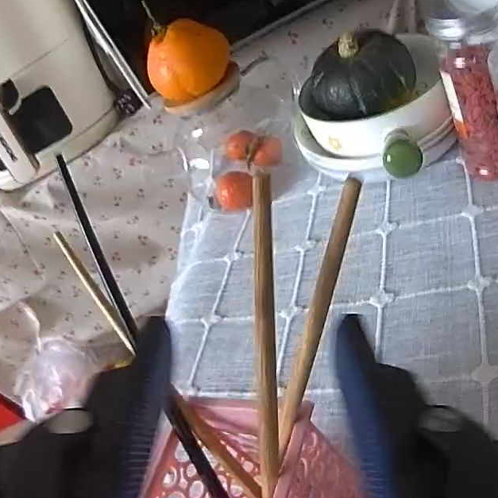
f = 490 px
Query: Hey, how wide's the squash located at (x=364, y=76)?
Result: about 10.1 centimetres
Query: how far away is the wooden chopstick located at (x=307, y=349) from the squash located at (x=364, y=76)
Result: about 30.2 centimetres
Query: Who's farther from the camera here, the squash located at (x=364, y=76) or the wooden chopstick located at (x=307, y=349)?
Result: the squash
